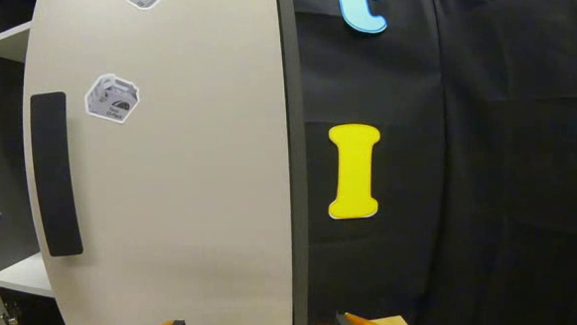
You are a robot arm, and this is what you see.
the depth at the spot at pixel column 474, row 34 (centimeters)? 88.3 centimeters
Range to the spot at pixel column 503, row 174 (centimeters)? 82.3 centimeters
How far back from the lens is the spot at pixel column 226, row 170 (centimeters)? 26.6 centimeters
